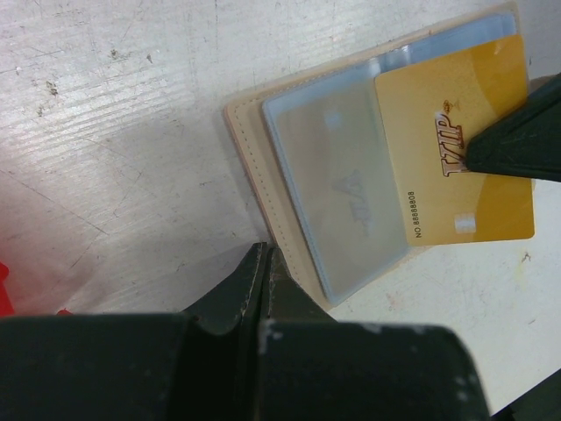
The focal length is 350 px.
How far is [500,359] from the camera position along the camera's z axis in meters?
0.226

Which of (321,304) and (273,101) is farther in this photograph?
(321,304)

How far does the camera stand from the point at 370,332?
0.032 m

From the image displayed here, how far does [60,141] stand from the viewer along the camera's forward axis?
0.389 feet

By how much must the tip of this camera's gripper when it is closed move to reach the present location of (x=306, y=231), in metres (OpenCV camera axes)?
(0.017, -0.010, 0.004)

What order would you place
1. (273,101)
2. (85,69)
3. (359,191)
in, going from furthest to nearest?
(359,191)
(273,101)
(85,69)

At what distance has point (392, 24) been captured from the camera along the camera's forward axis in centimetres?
15.2

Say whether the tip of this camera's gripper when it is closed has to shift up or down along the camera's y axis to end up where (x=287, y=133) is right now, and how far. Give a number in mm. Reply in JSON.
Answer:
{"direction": "up", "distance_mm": 50}

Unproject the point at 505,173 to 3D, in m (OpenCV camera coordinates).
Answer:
(0.091, -0.016, 0.136)

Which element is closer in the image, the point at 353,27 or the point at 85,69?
the point at 85,69

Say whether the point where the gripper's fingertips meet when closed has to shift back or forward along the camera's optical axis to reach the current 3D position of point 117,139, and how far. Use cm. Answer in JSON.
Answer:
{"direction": "back", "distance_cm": 2.5}

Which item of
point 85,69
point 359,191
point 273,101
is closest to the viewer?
point 85,69

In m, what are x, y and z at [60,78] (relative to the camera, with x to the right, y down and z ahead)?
(-0.074, -0.046, 0.115)

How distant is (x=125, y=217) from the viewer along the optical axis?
0.131 metres

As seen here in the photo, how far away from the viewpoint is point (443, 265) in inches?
7.53

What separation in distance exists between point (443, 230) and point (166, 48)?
14.1cm

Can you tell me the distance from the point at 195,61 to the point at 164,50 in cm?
1.2

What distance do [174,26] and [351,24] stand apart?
0.242 feet

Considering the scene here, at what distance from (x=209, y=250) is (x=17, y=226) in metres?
0.068

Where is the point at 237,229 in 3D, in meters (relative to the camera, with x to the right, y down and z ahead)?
(-0.017, 0.006, 0.147)

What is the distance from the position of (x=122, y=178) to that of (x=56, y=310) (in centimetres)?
5.6

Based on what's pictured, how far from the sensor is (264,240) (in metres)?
0.152

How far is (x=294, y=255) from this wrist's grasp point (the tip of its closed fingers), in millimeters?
13

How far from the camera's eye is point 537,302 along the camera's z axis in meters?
0.228

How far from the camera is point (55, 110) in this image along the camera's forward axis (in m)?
0.116

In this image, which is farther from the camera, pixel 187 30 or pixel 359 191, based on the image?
pixel 359 191

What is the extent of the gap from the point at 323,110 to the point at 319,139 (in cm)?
1.2
